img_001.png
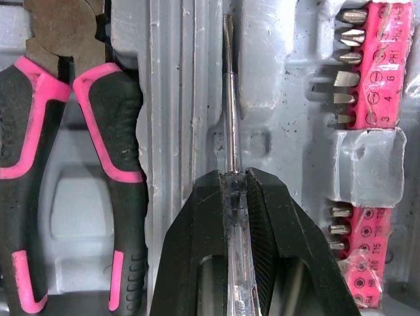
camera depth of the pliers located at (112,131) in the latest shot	10 centimetres.
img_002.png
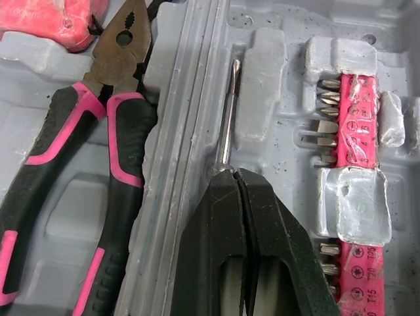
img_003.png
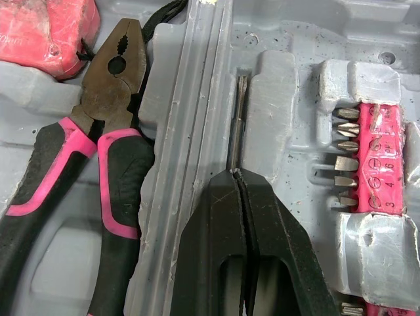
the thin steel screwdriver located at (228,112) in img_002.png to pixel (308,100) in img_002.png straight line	4 centimetres.
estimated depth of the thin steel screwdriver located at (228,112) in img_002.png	12 centimetres.
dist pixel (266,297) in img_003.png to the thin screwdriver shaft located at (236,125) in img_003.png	7 centimetres.
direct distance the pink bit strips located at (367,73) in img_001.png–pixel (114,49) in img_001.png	10 centimetres.
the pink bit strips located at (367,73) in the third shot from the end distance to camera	10 centimetres.
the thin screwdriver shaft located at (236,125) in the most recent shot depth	11 centimetres.
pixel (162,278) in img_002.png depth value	10 centimetres.
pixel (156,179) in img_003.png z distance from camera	10 centimetres.
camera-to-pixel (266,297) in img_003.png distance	6 centimetres.
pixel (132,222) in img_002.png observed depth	11 centimetres.
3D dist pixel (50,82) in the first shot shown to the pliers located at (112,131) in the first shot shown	3 centimetres.
